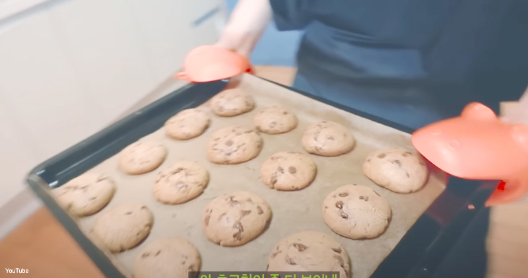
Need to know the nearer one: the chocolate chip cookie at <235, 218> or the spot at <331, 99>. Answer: The chocolate chip cookie at <235, 218>
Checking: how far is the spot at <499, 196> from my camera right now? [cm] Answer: 55.9 cm
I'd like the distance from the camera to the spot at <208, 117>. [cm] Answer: 74.3 cm
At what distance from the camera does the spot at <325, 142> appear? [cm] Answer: 65.6 cm
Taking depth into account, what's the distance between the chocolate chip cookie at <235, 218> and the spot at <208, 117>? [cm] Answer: 20.1 cm
